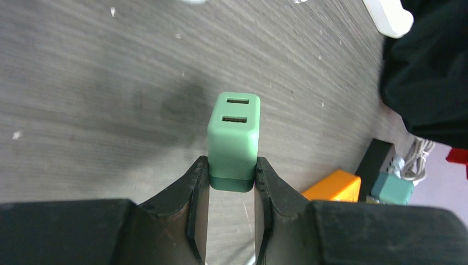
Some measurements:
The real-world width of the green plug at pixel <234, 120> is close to 24 mm.
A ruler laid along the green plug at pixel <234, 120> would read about 55 mm.
